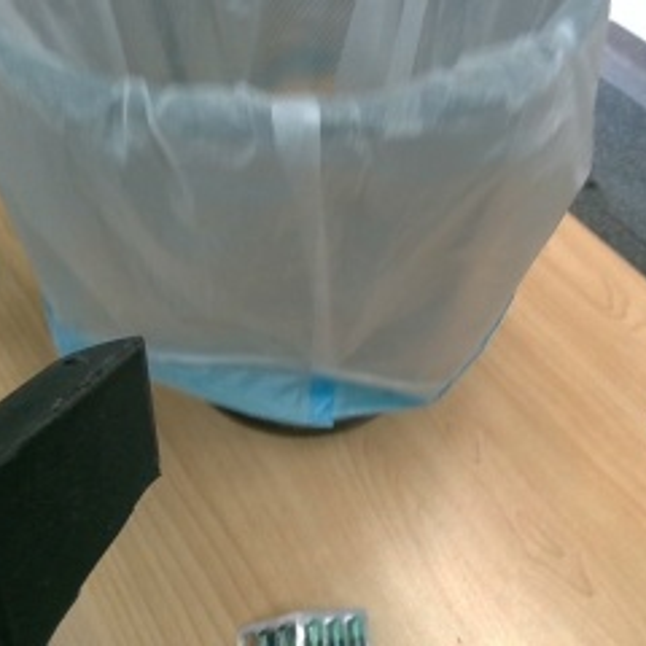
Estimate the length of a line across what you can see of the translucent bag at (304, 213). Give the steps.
Physical size ≈ 18.2 cm
Edge pixels: (9, 213), (563, 213)
Apparent size = 563 - 9 = 554 px
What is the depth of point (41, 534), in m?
0.064
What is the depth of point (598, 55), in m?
0.186
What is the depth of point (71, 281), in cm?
21.3
